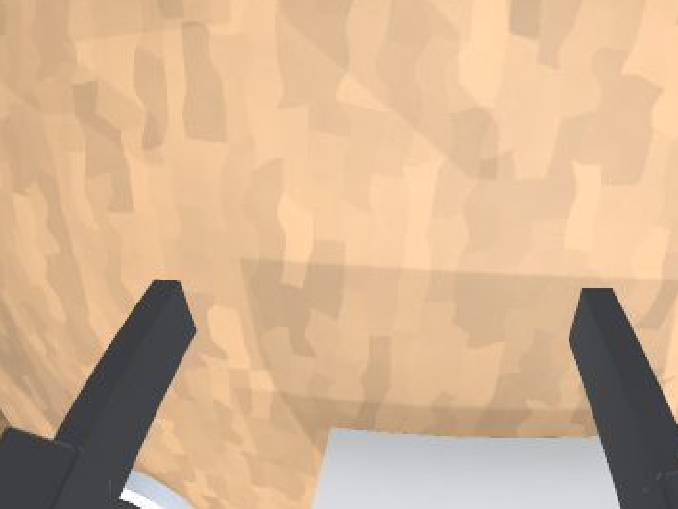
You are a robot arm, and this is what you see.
Compare the depth of the spot at pixel <531, 264> and the spot at pixel <175, 398>. Which is farther?
=> The spot at pixel <175, 398>
camera to the spot at pixel <546, 454> distance pls
=> Approx. 189 mm
What distance separates the spot at pixel <653, 108> from the spot at pixel <675, 394>?
=> Approx. 137 mm
hey which is further back, the spot at pixel <675, 394> or the spot at pixel <653, 108>
=> The spot at pixel <675, 394>
